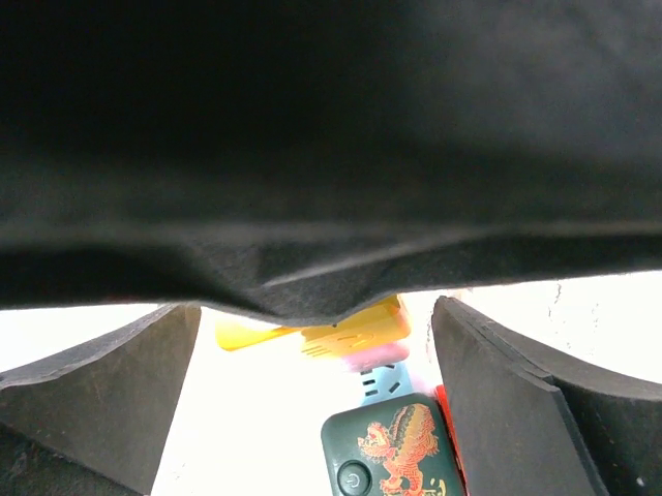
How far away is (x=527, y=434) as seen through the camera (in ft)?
0.24

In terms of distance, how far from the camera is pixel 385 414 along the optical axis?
0.18 m

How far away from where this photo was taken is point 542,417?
0.07 m

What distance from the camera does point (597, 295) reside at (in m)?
0.24

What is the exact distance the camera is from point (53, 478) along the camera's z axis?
0.07m

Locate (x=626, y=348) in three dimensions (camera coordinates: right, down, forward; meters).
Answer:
(0.164, 0.054, 0.225)

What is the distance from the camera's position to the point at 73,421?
7.6cm

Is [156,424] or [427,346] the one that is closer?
[156,424]

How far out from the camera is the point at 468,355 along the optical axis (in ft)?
0.35

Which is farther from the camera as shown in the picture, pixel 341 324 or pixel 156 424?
pixel 341 324

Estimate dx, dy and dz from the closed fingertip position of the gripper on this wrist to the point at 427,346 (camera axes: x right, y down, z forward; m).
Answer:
(0.063, 0.038, 0.096)

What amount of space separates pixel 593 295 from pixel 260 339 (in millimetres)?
210

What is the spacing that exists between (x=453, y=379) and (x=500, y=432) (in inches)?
1.26

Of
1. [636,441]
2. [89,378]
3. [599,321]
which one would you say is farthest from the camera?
[599,321]

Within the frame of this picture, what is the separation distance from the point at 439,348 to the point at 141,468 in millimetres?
93

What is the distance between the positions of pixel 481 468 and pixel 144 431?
0.282 ft

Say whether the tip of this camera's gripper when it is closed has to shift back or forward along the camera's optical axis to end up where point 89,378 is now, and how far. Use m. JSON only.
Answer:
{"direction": "back", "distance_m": 0.067}

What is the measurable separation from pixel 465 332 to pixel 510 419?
0.03 metres

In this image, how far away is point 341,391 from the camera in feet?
0.85

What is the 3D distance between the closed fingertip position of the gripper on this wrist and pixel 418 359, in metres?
0.12

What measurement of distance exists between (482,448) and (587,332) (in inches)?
6.98

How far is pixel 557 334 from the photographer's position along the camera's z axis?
0.788 ft

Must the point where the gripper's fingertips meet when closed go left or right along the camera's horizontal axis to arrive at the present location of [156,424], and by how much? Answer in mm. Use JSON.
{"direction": "left", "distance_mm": 43}

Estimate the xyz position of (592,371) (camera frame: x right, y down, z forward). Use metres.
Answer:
(0.050, 0.023, 0.078)

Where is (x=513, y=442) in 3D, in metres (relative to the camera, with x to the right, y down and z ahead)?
(0.036, 0.038, 0.080)

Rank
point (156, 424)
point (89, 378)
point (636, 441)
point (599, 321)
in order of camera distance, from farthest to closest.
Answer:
point (599, 321), point (156, 424), point (89, 378), point (636, 441)

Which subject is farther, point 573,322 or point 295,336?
point 573,322
